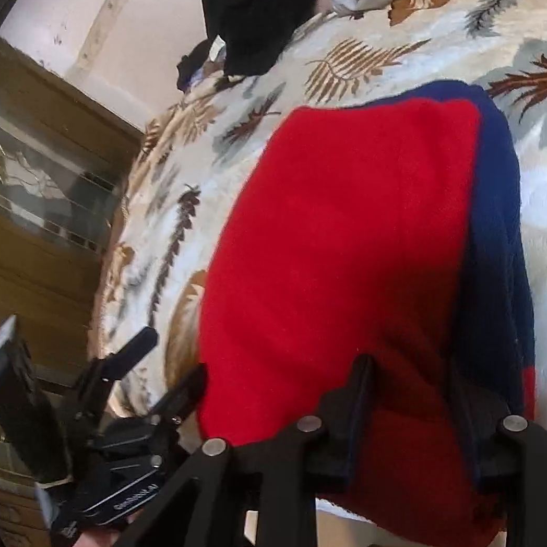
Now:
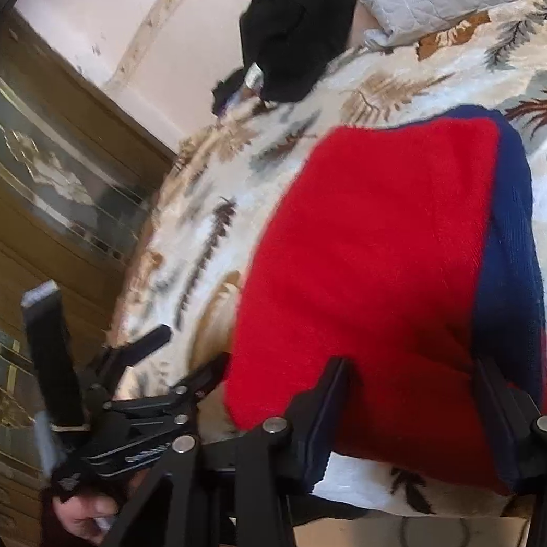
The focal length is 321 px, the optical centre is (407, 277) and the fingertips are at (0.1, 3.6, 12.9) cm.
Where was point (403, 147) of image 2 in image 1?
[373, 130]
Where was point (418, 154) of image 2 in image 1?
[389, 139]
